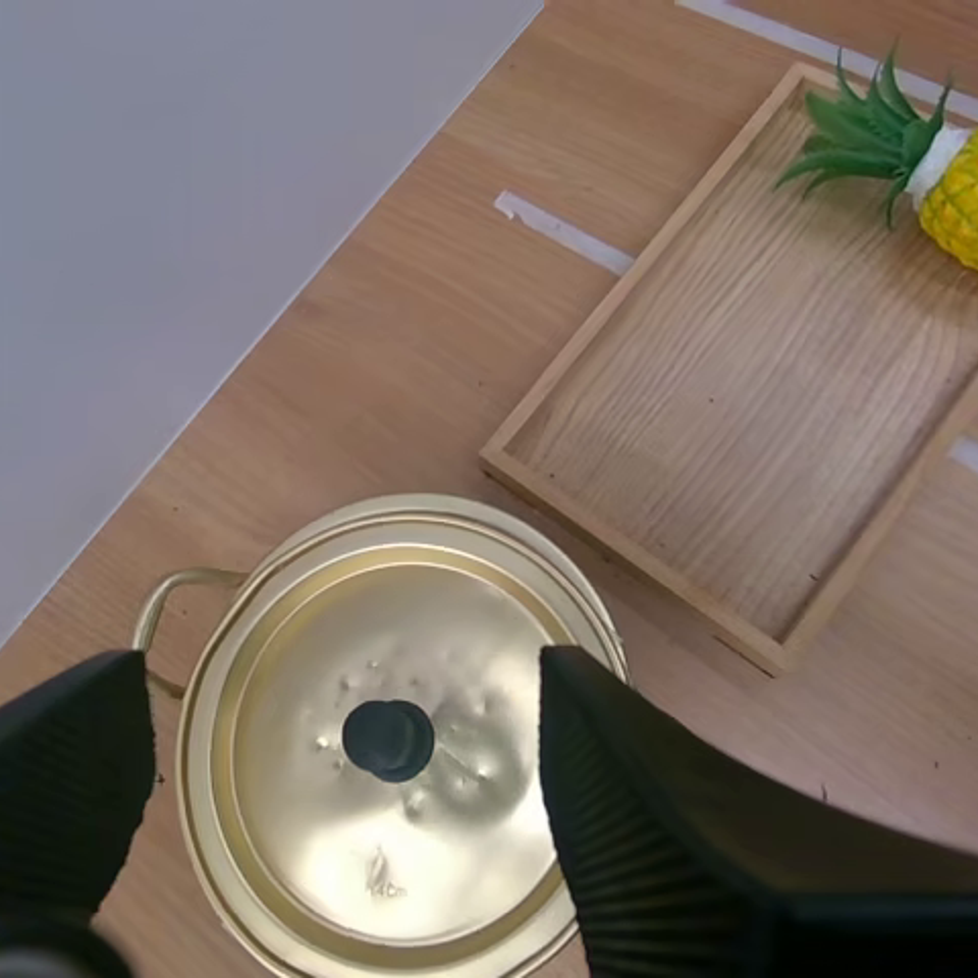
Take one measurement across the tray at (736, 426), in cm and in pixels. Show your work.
Actual span ≈ 15.5 cm
Edges: (639, 258), (921, 469)
Apparent span = sqrt((921 - 639)^2 + (469 - 258)^2) = 352 px
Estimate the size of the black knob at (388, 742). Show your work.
Actual span ≈ 2.8 cm
Edges: (388, 701), (388, 781)
Apparent span = 781 - 701 = 80 px
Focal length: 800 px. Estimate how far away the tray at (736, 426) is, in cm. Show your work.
Depth = focal length * actual span / apparent span = 800 * 15.5 / 352 = 35.2 cm
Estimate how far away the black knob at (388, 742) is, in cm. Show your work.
Depth = focal length * actual span / apparent span = 800 * 2.8 / 80 = 28.0 cm
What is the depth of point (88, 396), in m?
0.364
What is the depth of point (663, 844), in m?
0.069
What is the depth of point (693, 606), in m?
0.330
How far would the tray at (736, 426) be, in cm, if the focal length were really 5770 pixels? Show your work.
Depth = focal length * actual span / apparent span = 5770 * 15.5 / 352 = 254.1 cm
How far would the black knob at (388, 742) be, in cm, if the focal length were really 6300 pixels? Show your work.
Depth = focal length * actual span / apparent span = 6300 * 2.8 / 80 = 220.5 cm
